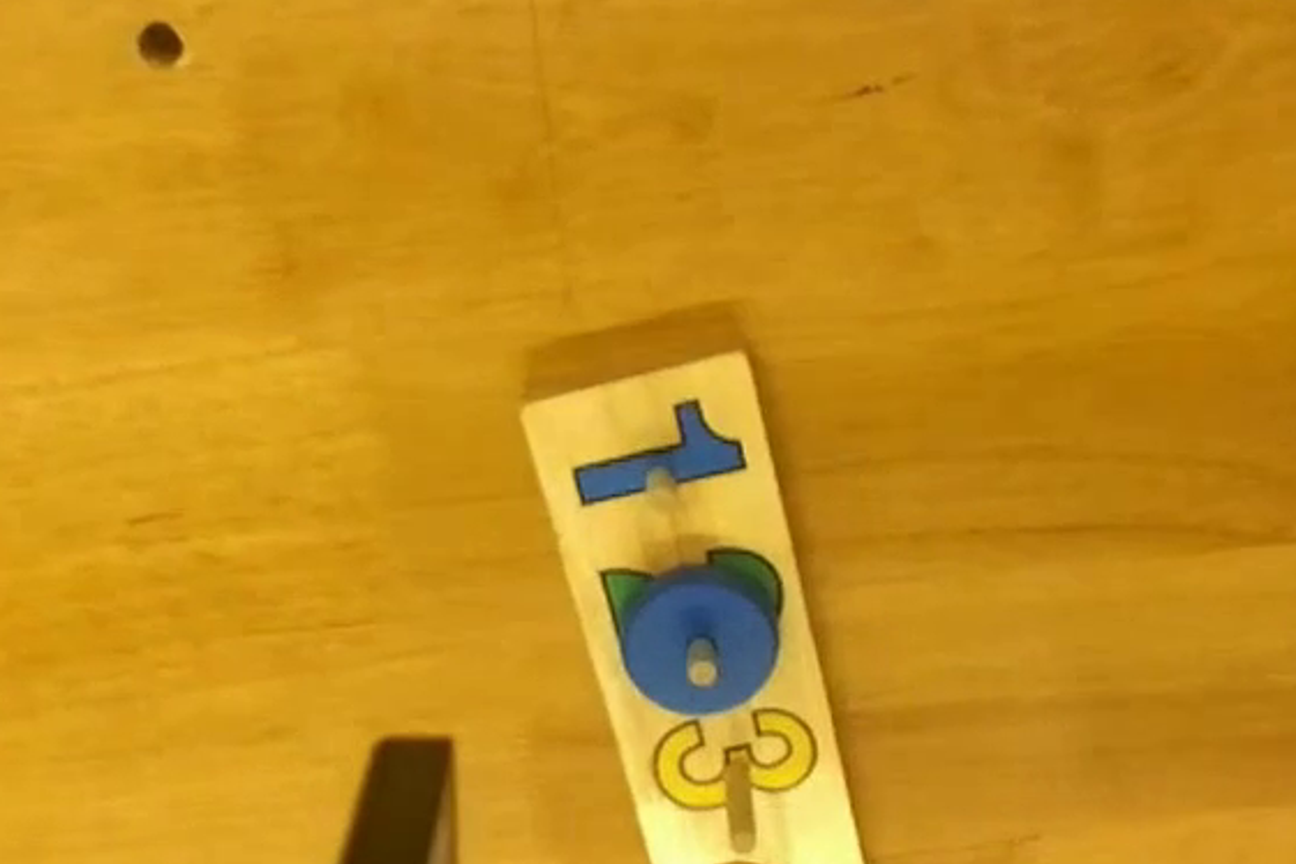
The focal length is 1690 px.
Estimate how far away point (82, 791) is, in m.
0.45
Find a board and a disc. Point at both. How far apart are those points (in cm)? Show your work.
Board: at (687, 842), depth ≈ 44.2 cm
Disc: at (659, 636), depth ≈ 40.4 cm
Gap across the image ≈ 5.5 cm
Depth gap = 44.2 − 40.4 = 3.8 cm
Straight-line distance = √(gap across the image² + depth gap²) = √(5.5² + 3.8²) = 6.7 cm
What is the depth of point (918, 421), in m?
0.40
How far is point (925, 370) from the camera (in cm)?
39.2
